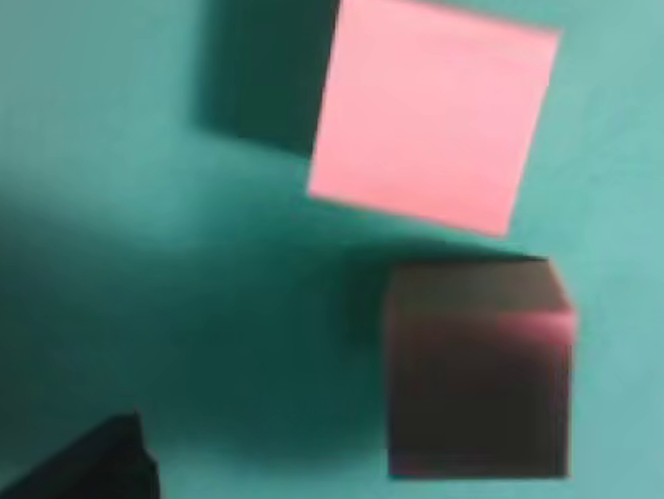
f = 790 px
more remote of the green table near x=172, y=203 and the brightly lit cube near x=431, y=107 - the green table
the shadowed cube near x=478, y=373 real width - 2.9 cm
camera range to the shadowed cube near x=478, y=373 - 12.3 cm
